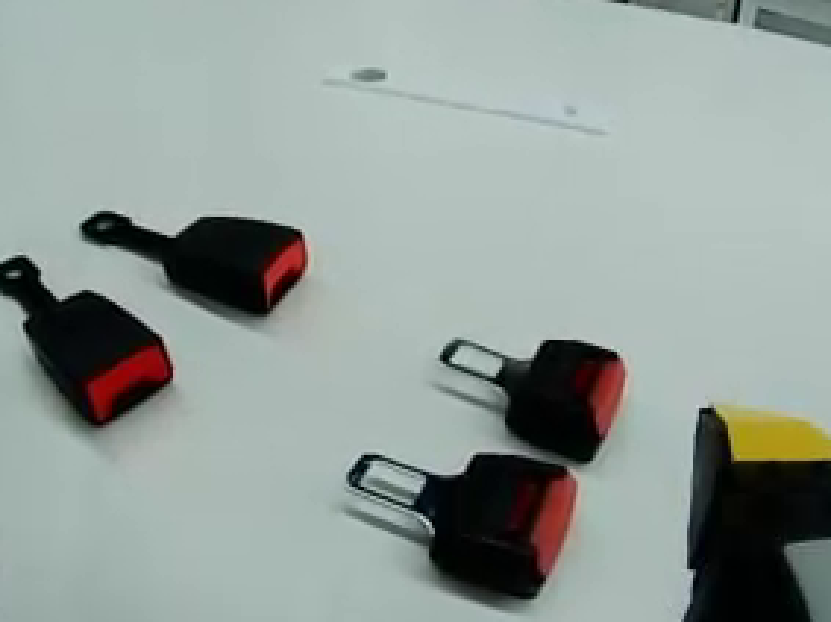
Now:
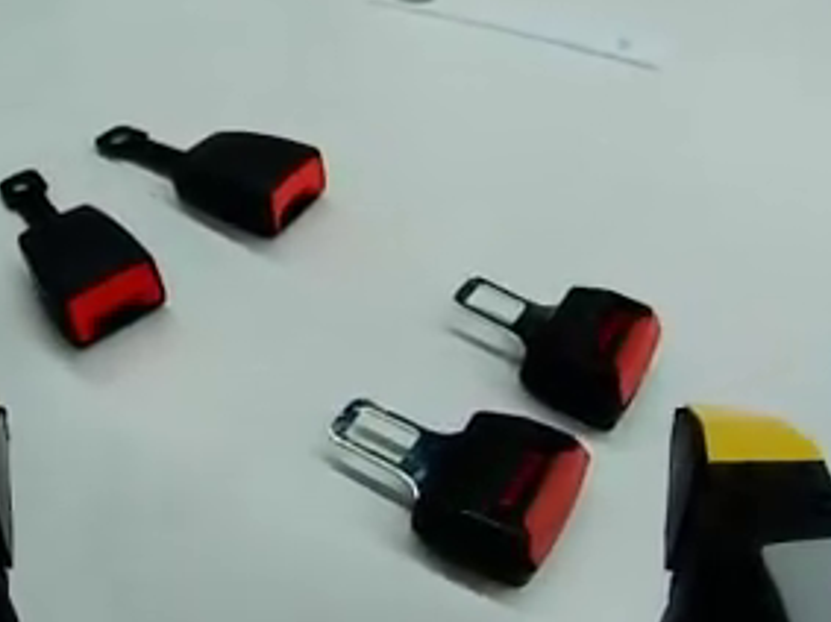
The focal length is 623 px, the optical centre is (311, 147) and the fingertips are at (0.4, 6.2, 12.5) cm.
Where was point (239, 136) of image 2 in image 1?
[223, 221]
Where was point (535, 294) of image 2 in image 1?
[512, 351]
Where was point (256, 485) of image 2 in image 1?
[283, 536]
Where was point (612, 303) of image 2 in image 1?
[581, 352]
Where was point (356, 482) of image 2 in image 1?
[373, 526]
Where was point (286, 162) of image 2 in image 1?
[272, 245]
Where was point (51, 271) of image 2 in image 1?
[62, 356]
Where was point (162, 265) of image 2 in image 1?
[170, 346]
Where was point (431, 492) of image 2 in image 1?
[444, 526]
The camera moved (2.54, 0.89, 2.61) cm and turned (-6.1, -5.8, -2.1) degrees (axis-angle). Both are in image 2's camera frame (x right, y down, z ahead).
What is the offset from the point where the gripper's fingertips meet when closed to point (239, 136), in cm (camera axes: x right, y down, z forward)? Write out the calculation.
Same point in image 1: (223, 221)
Lens distortion: small
With the camera's turn undone = (223, 221) rotated by (6.1, 5.8, 2.1) degrees = (286, 152)
Parallax in x = 286 - 239 = 47 px
Pixels from centre = 286 - 311 = -25 px
Depth = (focal length * move right - pixels from centre * move ahead) / parallax = (623 * 2.54 - (-25) * 2.61) / 47 = (1582.42 - (-65.25)) / 47 = 1647.67 / 47 = 35.1 cm
Right of the camera = (x - centre x) * depth / focal length = (239 - 311) * 35.1 / 623 = -4.1 cm
Down from the camera = (y - centre y) * depth / focal length = (136 - 147) * 35.1 / 623 = -0.6 cm
Offset = (right, down, depth) - fingertips = (-4.1, -0.6, 35.1) - (0.4, 6.2, 12.5) = (-4.5, -6.8, 22.6) cm
Would the fingertips close on that exact spot? no
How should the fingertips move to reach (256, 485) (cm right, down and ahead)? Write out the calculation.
Same point in image 1: (283, 536)
Lens distortion: large, but it mostly cancels out here
With the camera's turn undone = (283, 536) rotated by (6.1, 5.8, 2.1) degrees = (334, 449)
Parallax in x = 334 - 256 = 78 px
Pixels from centre = 334 - 311 = 23 px
Depth = (focal length * move right - pixels from centre * move ahead) / parallax = (623 * 2.54 - 23 * 2.61) / 78 = (1582.42 - 60.03) / 78 = 1522.39 / 78 = 19.5 cm
Right of the camera ~ -1.9 cm
Down from the camera ~ 11.9 cm
Offset = (right, down, depth) - fingertips = (-1.9, 11.9, 19.5) - (0.4, 6.2, 12.5) = (-2.3, 5.7, 7.0) cm
Would the fingertips close on that exact spot? no
